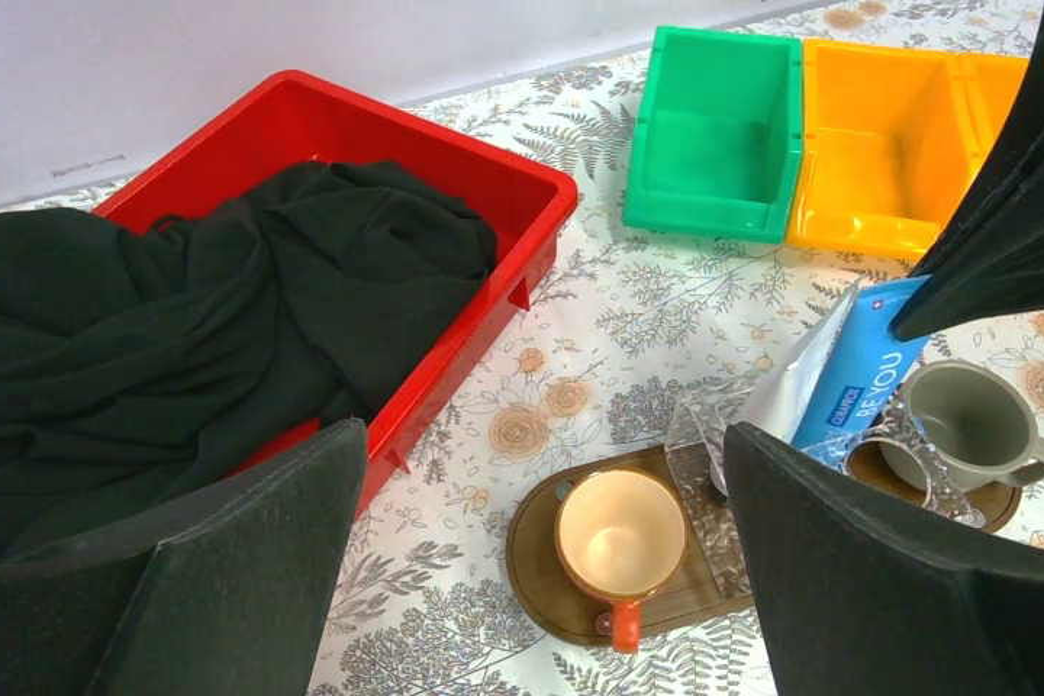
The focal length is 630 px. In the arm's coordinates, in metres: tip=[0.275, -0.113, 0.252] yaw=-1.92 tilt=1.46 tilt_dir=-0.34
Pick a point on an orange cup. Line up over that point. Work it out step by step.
Orange cup: pixel (622, 522)
Going straight down, the gripper lands at: (570, 616)
Gap right in the picture ≈ 0.028 m
Gap up in the picture ≈ 0.034 m
Picture right, in the arm's axes = (cos(yaw), sin(yaw)) = (cos(-1.92), sin(-1.92)) = (-0.342, -0.940)
Picture up, in the arm's axes = (-sin(yaw), cos(yaw)) = (0.940, -0.342)
Move = gap right × picture right + gap up × picture up = 0.028 × (-0.342, -0.940) + 0.034 × (0.940, -0.342) = (0.022, -0.038) m
Target = tip + move = (0.275, -0.113) + (0.022, -0.038) = (0.297, -0.151) m
Length of the move = √(0.022² + (-0.038)²) = 0.044 m
Lined up before the move (within 0.02 m)? 0.044 ≥ 0.02, so no
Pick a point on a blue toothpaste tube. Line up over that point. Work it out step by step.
Blue toothpaste tube: pixel (870, 361)
Going straight down, the gripper lands at: (570, 616)
Gap right in the picture ≈ 0.128 m
Gap up in the picture ≈ 0.072 m
Picture right, in the arm's axes = (cos(yaw), sin(yaw)) = (cos(-1.92), sin(-1.92)) = (-0.342, -0.940)
Picture up, in the arm's axes = (-sin(yaw), cos(yaw)) = (0.940, -0.342)
Move = gap right × picture right + gap up × picture up = 0.128 × (-0.342, -0.940) + 0.072 × (0.940, -0.342) = (0.024, -0.145) m
Target = tip + move = (0.275, -0.113) + (0.024, -0.145) = (0.299, -0.258) m
Length of the move = √(0.024² + (-0.145)²) = 0.147 m
Lined up before the move (within 0.02 m)? 0.147 ≥ 0.02, so no
